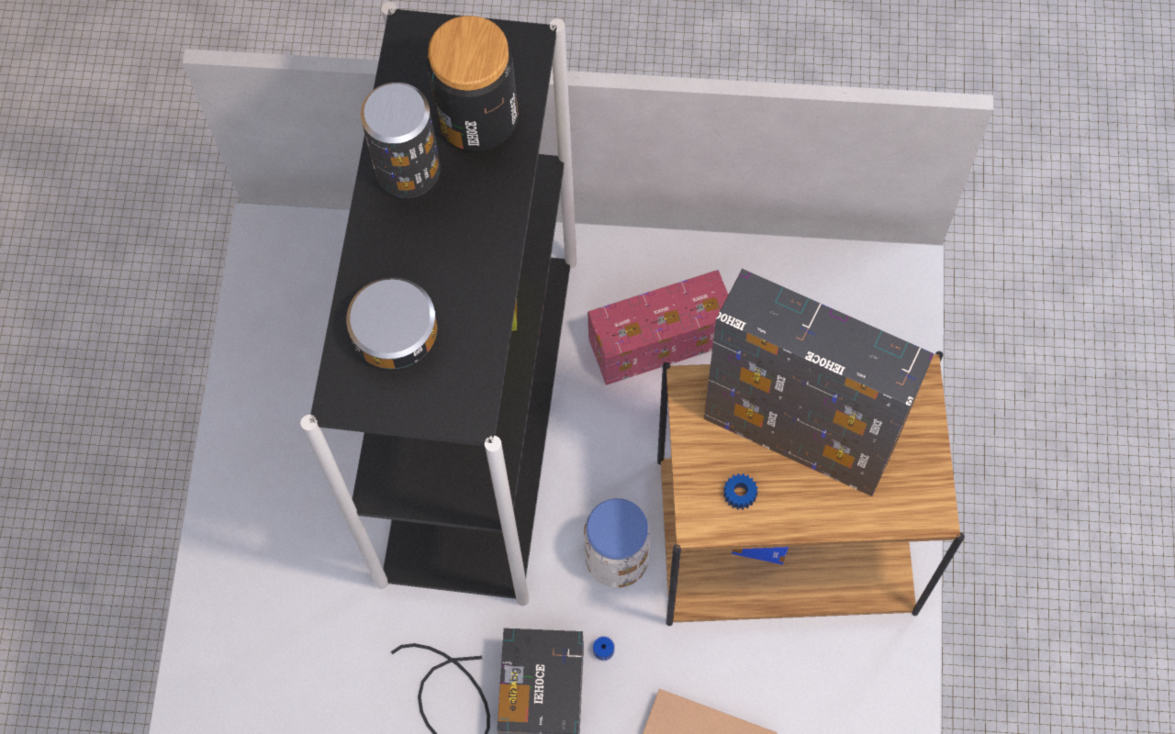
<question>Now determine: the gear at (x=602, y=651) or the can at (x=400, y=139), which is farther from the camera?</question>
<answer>The gear.</answer>
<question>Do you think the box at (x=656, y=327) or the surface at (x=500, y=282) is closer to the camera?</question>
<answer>The surface at (x=500, y=282).</answer>
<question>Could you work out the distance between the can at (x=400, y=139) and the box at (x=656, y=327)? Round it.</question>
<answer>Approx. 0.7 m.</answer>
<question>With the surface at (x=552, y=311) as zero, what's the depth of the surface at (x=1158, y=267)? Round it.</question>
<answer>Approx. 0.9 m.</answer>
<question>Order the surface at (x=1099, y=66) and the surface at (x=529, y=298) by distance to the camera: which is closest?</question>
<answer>The surface at (x=529, y=298).</answer>
